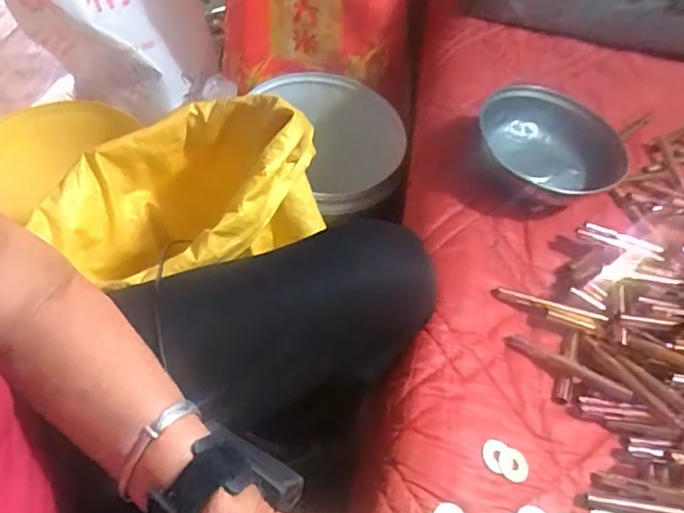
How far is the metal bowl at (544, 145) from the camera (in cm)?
54.8
